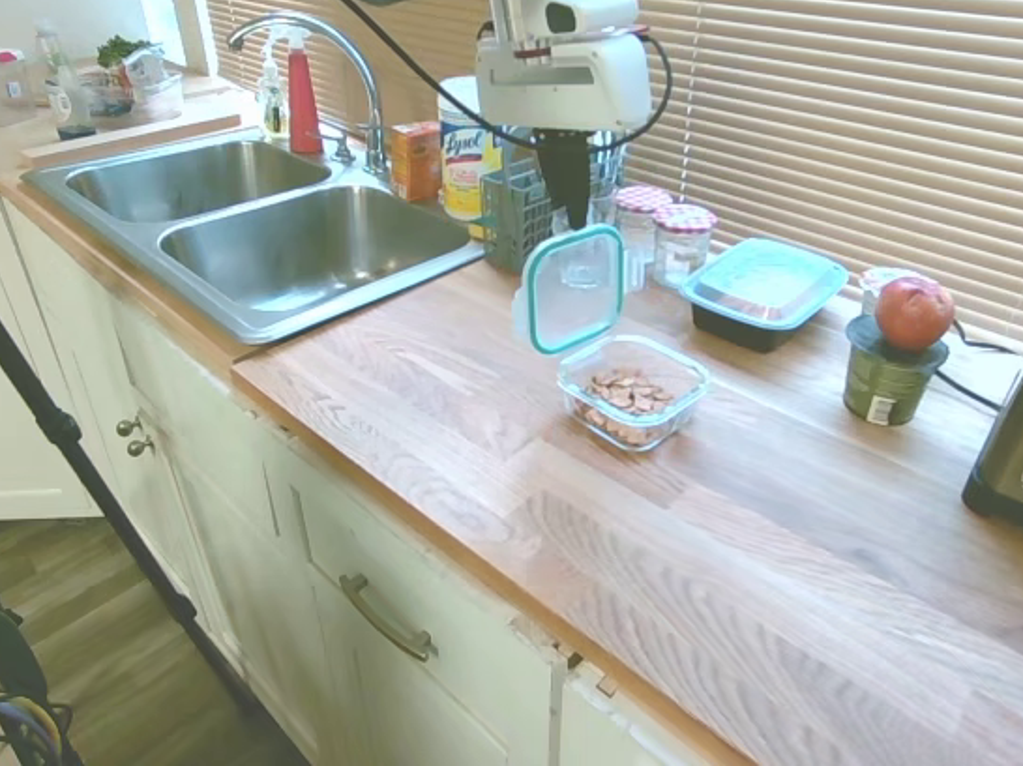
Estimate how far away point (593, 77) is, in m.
0.589
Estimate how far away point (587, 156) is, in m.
0.668
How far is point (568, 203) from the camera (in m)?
0.685
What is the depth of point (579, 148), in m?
0.658
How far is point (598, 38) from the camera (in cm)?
55.9
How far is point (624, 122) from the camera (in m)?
0.582
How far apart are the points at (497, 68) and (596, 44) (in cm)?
14.8
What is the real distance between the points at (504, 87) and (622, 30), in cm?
14.4
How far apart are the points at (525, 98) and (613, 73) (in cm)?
12.1
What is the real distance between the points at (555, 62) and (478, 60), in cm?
10.9
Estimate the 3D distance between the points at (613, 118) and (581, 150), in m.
0.078
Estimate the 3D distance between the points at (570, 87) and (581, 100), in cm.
1.6
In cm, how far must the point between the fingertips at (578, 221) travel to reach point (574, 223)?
1.4
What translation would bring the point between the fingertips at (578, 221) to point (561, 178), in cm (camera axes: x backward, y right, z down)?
2.4, -1.7, -3.7
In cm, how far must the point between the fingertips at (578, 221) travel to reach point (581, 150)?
7.3
